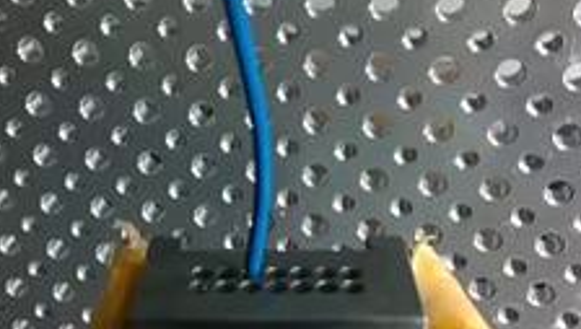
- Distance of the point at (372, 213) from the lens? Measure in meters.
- 0.275 meters, roughly.
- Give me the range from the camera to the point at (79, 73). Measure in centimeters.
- I'd say 26.8 centimeters.
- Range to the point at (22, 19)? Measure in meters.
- 0.263 meters, roughly.
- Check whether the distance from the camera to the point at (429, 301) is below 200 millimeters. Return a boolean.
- True
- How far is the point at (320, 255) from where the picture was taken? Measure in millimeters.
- Close to 121 millimeters.
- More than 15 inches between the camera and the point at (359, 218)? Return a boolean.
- False
